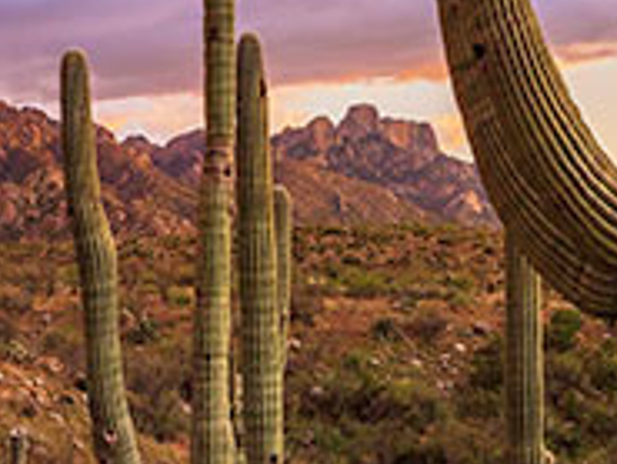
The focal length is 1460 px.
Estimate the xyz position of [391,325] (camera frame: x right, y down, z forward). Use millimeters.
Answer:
(1132, 1449, 23606)

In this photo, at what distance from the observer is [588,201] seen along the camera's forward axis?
262 inches

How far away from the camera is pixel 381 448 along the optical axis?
61.1 feet

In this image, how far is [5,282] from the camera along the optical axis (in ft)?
85.7

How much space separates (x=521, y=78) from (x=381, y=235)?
3201cm

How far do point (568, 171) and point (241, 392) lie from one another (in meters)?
2.17

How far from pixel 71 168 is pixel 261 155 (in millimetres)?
1116

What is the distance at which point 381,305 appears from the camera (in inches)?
1023

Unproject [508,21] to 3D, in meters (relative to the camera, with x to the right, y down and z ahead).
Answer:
(0.79, -0.89, 6.62)

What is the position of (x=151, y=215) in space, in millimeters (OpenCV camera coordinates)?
(-7586, -786, 69701)

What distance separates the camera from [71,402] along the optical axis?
17.8m

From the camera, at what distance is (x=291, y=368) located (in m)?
21.0

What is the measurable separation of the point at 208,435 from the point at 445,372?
1467 centimetres

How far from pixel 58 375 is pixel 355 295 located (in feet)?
30.7

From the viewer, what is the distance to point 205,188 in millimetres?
7687

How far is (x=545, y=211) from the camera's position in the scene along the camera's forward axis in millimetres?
6747

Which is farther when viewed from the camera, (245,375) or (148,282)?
(148,282)

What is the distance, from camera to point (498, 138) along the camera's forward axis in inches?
263

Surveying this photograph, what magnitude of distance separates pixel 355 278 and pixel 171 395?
33.4 ft
